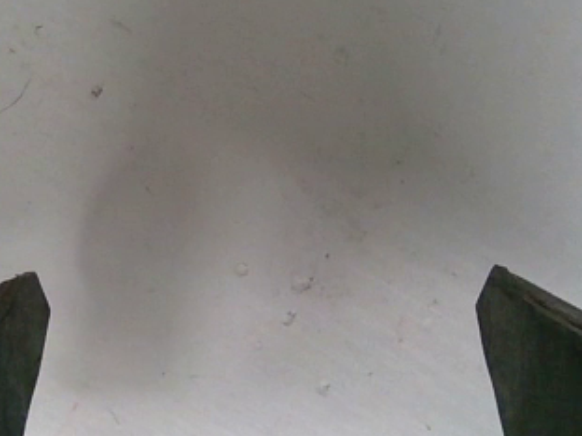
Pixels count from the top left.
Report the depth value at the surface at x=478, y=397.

Close to 0.186 m.

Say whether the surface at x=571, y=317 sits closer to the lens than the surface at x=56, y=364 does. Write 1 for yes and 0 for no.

1

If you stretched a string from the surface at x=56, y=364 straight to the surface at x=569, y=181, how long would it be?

Around 0.131 m.

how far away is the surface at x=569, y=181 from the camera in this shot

Depth: 0.183 m.

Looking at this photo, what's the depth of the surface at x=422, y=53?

It's about 0.175 m away.

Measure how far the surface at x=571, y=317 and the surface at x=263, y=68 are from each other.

Estimated: 0.089 m.

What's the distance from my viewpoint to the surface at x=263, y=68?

0.170 m from the camera.

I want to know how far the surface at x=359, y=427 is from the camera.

That's 0.183 m.

